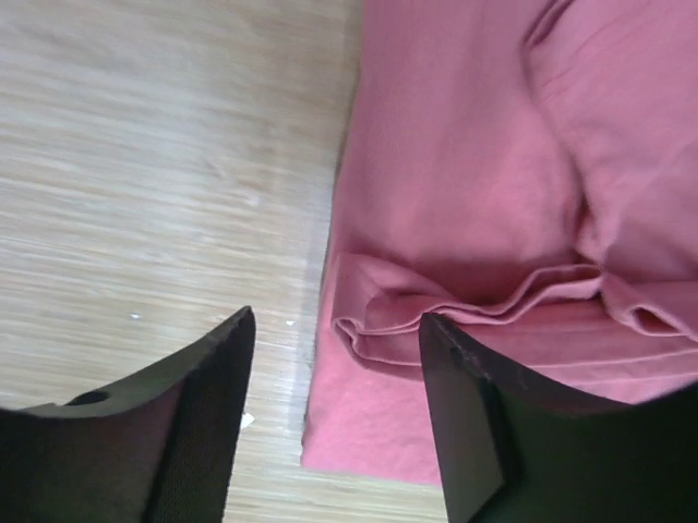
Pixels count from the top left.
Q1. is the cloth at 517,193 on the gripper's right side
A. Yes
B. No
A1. A

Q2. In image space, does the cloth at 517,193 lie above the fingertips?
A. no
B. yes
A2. B

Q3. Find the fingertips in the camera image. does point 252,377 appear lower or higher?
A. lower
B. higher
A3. A

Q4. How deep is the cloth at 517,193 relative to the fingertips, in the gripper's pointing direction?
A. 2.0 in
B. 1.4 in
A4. A

